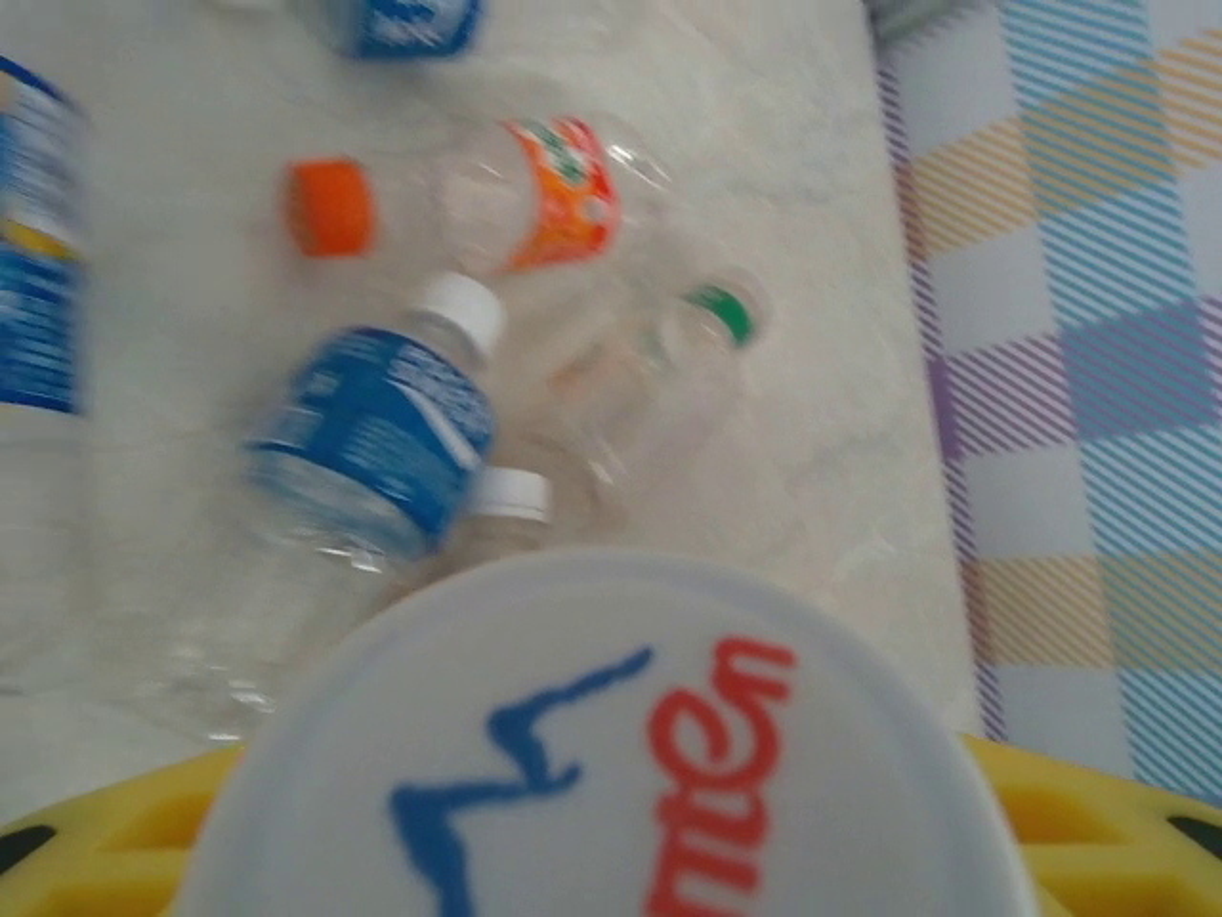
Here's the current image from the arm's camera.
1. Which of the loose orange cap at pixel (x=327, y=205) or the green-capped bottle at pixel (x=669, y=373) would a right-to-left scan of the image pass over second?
The loose orange cap.
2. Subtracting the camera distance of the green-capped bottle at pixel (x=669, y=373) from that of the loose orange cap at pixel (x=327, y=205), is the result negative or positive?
Negative.
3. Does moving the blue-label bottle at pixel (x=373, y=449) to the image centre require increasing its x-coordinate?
Yes.
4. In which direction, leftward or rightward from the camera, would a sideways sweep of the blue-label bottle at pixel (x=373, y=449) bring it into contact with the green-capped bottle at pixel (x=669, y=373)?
Rightward.
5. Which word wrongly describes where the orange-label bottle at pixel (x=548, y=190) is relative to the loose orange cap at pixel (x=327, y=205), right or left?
Left.
